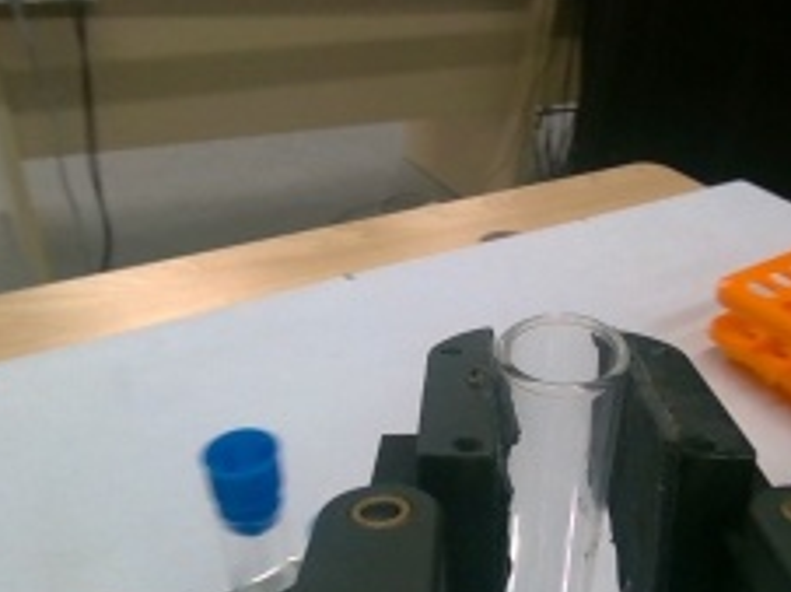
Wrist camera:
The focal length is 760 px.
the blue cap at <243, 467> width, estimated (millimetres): 13
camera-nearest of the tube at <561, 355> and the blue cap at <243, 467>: tube
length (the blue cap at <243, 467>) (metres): 0.023
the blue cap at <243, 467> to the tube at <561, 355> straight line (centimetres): 8.1
